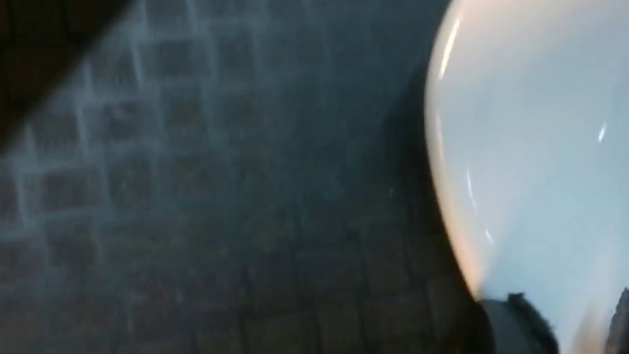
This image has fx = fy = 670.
If you stretched a string from the surface at <344, 138> straight to the surface at <490, 190>, how long would it be (meters)? Round it. Answer in JSON.

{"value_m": 0.03}

If I'm looking through this camera, how far away is the surface at <72, 61> (meters)? Round it. Answer in JSON.

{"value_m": 0.12}

How far into the scene is the surface at <405, 312>, counting from the camera (meters)? Round it. Answer in JSON.

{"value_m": 0.13}

From the camera, how far is the surface at <490, 190> (meters)? Round it. Answer in JSON.

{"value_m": 0.12}

Any idea how far the surface at <72, 61> is from the surface at <405, 312> (meters)? Round it. Answer in JSON.

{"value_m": 0.08}

What's the range from the camera to the surface at <87, 18> (meters)? Round it. Answer in JSON.

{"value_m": 0.12}

